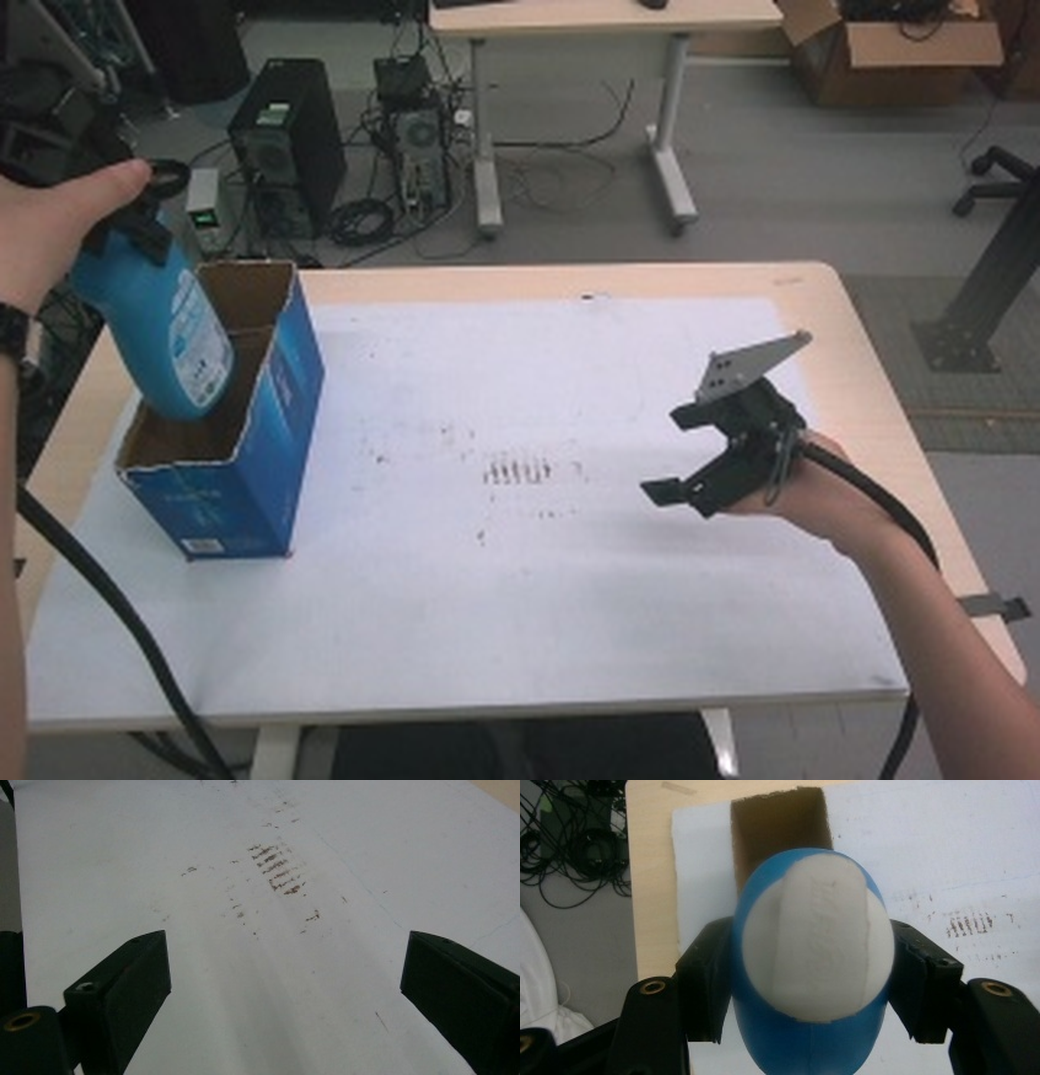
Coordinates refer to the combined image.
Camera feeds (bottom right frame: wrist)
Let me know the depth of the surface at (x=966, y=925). Depth: 40.9 cm.
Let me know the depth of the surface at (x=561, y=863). Depth: 114.6 cm.
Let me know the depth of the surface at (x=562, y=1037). Depth: 101.4 cm.
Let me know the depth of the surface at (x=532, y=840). Depth: 116.9 cm.
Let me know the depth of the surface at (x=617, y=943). Depth: 111.1 cm.
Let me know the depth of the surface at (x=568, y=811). Depth: 113.4 cm.
